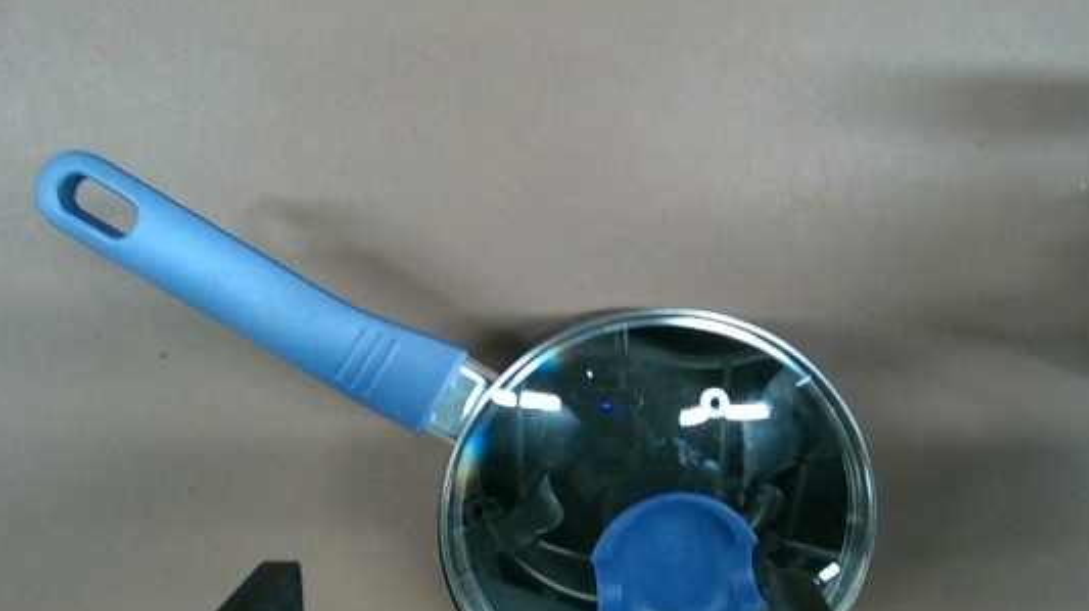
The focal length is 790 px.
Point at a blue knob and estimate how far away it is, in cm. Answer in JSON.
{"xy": [679, 581], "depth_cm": 27.0}
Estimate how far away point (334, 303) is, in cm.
28.9
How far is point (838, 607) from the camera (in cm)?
31.5
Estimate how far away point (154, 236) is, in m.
0.27
